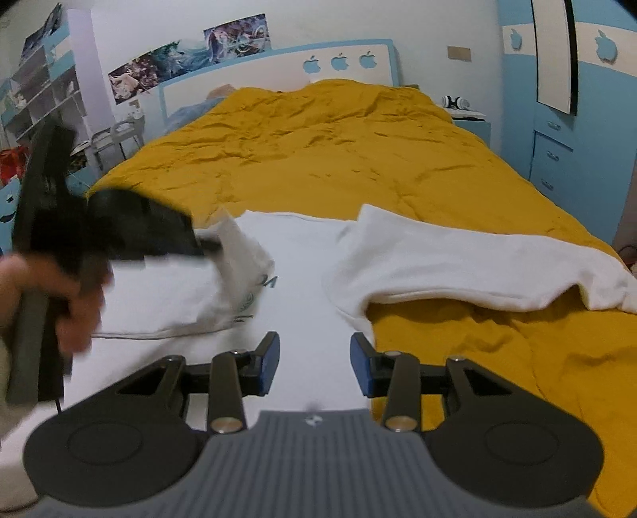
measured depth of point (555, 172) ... 119 centimetres
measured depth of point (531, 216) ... 38 centimetres
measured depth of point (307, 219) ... 47 centimetres
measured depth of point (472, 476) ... 4 centimetres
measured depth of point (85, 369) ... 25 centimetres
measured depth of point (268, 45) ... 149 centimetres
